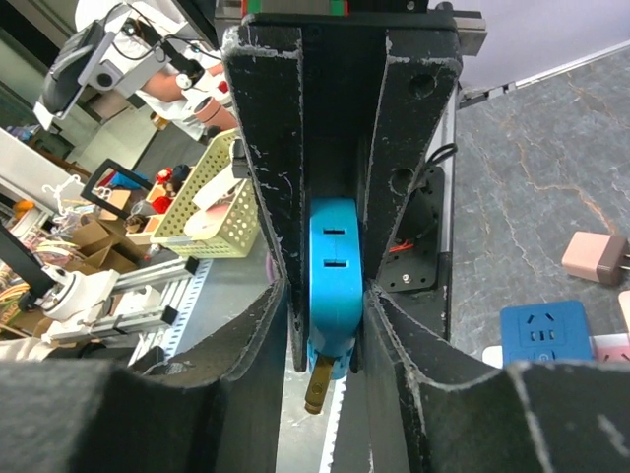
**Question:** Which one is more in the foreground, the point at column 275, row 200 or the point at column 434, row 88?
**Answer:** the point at column 434, row 88

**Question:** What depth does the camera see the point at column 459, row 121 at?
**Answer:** 25.5 inches

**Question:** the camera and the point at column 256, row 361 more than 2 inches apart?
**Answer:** yep

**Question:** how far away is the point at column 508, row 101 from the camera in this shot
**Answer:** 24.1 inches

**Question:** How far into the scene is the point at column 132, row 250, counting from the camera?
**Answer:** 110.1 inches

